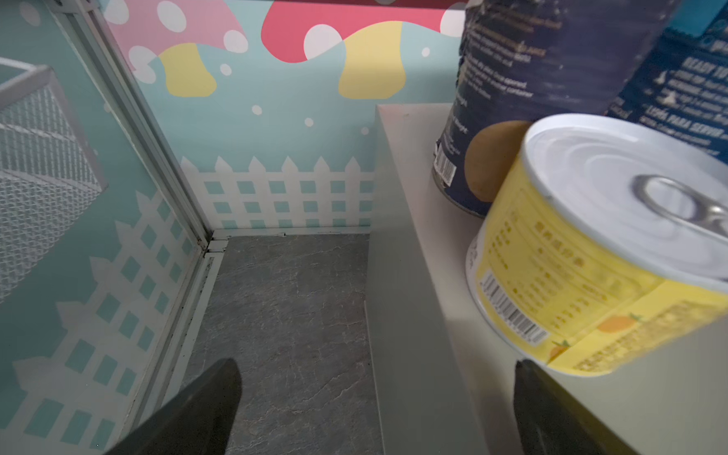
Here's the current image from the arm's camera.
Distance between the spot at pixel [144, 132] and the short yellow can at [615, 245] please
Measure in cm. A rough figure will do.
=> 56
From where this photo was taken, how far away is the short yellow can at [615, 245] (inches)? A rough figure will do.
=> 3
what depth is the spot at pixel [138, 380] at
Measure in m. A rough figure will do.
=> 0.45
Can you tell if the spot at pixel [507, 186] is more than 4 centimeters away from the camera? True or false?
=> True.
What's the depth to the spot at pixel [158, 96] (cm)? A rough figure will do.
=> 43
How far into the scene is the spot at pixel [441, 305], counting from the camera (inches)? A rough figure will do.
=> 5
